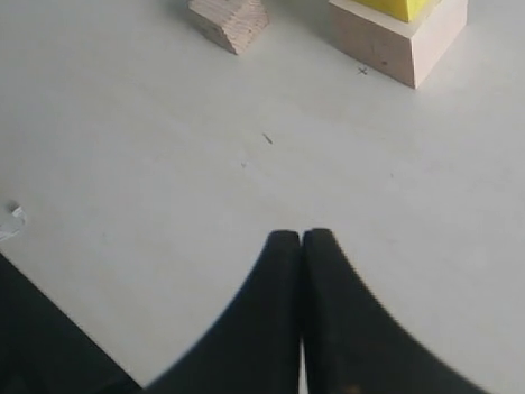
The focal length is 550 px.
how much do we shift the wrist sideways to center the fingers on the grained light-wood cube @ 402,49
Answer:
right: 88 millimeters
Report the distance the grained light-wood cube @ 402,49 lies ahead of the fingertips along the gripper's heading.
Answer:
327 millimeters
